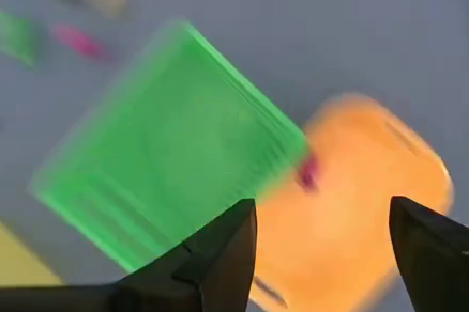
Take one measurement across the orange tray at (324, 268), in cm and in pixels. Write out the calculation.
True span ≈ 16.0 cm
Opposite edges: (266, 310), (408, 128)
Span in pixels = √((408 − 266)² + (310 − 128)²) = 231 px
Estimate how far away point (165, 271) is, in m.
0.06
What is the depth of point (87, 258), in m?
0.29
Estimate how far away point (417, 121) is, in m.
0.28
